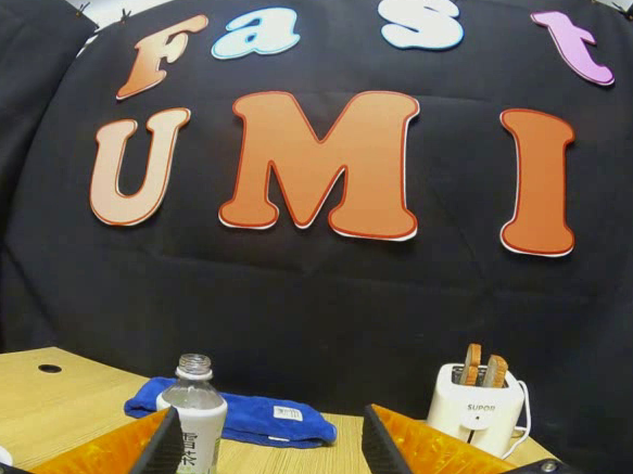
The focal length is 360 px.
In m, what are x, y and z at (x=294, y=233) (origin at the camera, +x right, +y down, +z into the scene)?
(-0.035, -0.006, 0.578)

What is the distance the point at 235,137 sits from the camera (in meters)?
0.647

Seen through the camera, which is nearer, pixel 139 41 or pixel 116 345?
pixel 116 345

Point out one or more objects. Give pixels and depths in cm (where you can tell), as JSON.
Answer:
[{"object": "water bottle", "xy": [193, 448]}, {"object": "white toaster", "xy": [476, 407], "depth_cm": 32.6}, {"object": "blue cloth", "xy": [245, 417], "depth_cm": 47.4}]

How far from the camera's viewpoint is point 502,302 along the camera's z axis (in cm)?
48.6

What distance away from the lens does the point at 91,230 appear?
2.291 ft

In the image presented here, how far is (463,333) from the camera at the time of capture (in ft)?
1.635

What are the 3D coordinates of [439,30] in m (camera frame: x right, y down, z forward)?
(0.285, -0.512, 0.602)

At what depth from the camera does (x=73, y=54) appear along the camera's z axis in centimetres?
99.2

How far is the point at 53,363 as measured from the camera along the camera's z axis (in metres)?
0.562

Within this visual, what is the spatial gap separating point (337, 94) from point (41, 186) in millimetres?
875

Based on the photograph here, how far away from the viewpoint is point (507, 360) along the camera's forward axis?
474mm

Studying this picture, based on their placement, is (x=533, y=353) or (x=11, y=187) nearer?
(x=533, y=353)

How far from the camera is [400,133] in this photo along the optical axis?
22.15 inches

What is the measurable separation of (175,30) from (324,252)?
0.912 meters

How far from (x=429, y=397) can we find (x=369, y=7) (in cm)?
95.0

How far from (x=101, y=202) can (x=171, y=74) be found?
0.422m

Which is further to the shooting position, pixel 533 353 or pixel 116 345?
pixel 116 345
